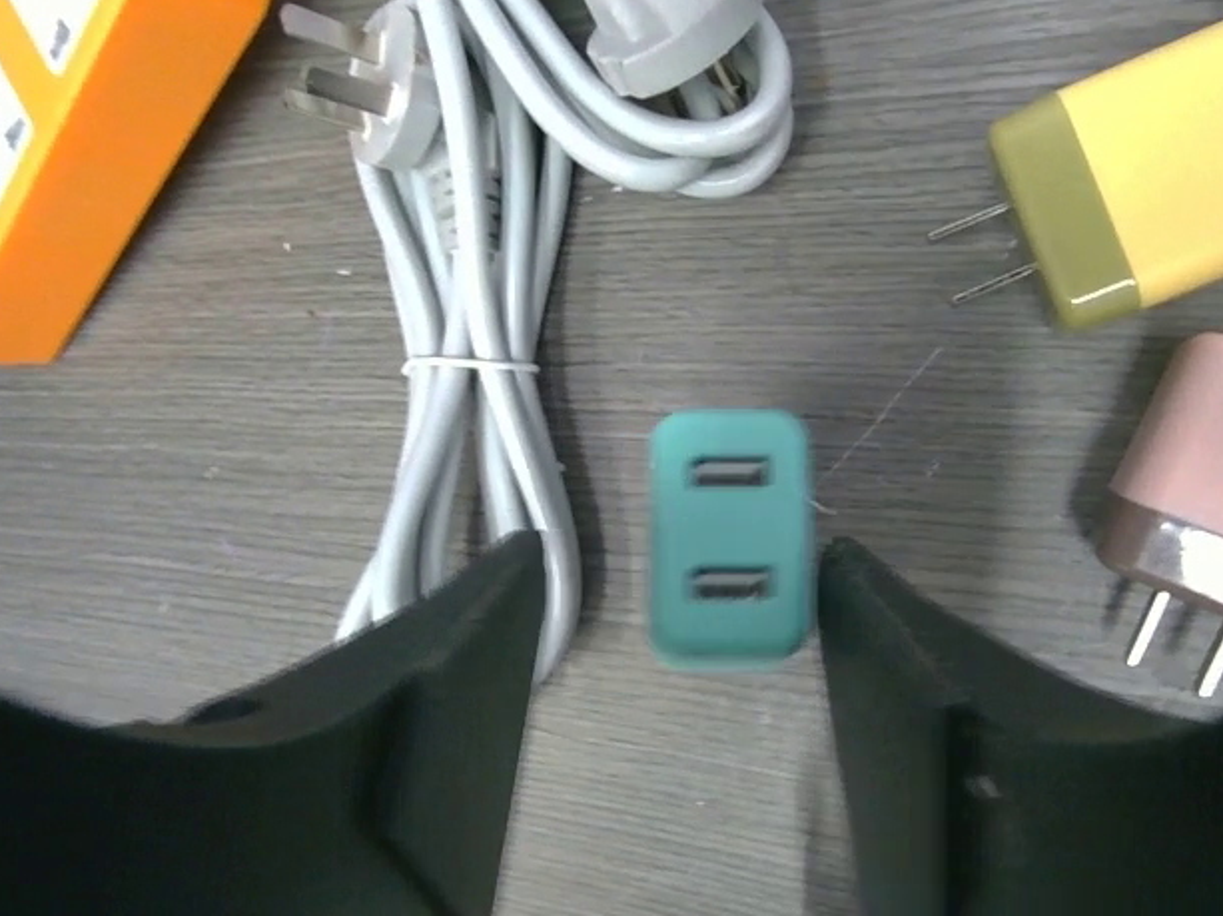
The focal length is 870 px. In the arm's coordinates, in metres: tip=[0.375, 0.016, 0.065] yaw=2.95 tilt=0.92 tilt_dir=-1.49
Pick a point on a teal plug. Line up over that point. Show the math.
Teal plug: pixel (731, 456)
Where the gripper would land: (754, 527)
Gap right in the picture ≈ 0.017 m (measured parallel to the ground, though from here the point appears left of the landing spot)
Gap up in the picture ≈ 0.018 m
Picture right, in the arm's axes = (cos(yaw), sin(yaw)) = (cos(2.95), sin(2.95)) = (-0.982, 0.190)
Picture up, in the arm's axes = (-sin(yaw), cos(yaw)) = (-0.190, -0.982)
Move = gap right × picture right + gap up × picture up = 0.017 × (-0.982, 0.190) + 0.018 × (-0.190, -0.982) = (-0.020, -0.014) m
Target = tip + move = (0.375, 0.016) + (-0.020, -0.014) = (0.355, 0.002) m
Length of the move = √((-0.020)² + (-0.014)²) = 0.024 m
Already lined up (within 0.02 m)? 0.024 ≥ 0.02, so no
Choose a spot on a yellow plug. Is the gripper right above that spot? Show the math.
Yellow plug: pixel (1160, 168)
Where the gripper would land: (754, 527)
Gap right in the picture ≈ 0.078 m
Gap up in the picture ≈ 0.064 m
Picture right, in the arm's axes = (cos(yaw), sin(yaw)) = (cos(2.95), sin(2.95)) = (-0.982, 0.190)
Picture up, in the arm's axes = (-sin(yaw), cos(yaw)) = (-0.190, -0.982)
Move = gap right × picture right + gap up × picture up = 0.078 × (-0.982, 0.190) + 0.064 × (-0.190, -0.982) = (-0.089, -0.048) m
Target = tip + move = (0.375, 0.016) + (-0.089, -0.048) = (0.286, -0.032) m
Length of the move = √((-0.089)² + (-0.048)²) = 0.101 m
Lined up (within 0.02 m)? 0.101 ≥ 0.02, so no
